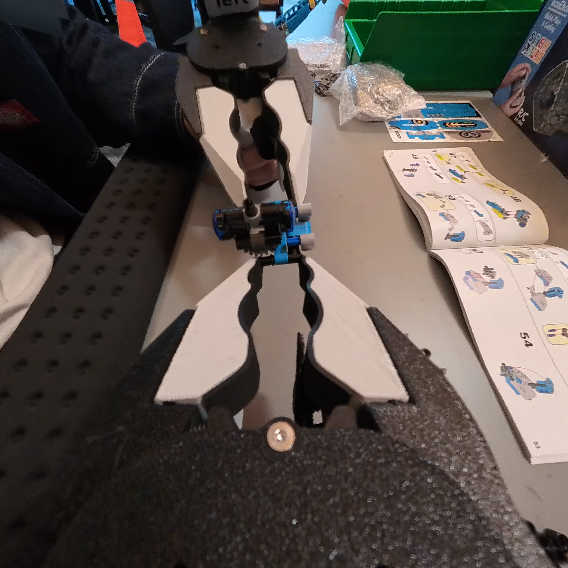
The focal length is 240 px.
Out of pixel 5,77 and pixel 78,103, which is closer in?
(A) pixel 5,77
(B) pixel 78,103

A

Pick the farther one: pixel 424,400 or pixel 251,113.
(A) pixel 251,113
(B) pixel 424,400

A

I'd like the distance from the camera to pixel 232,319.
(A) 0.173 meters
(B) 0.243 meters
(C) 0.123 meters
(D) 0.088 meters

D

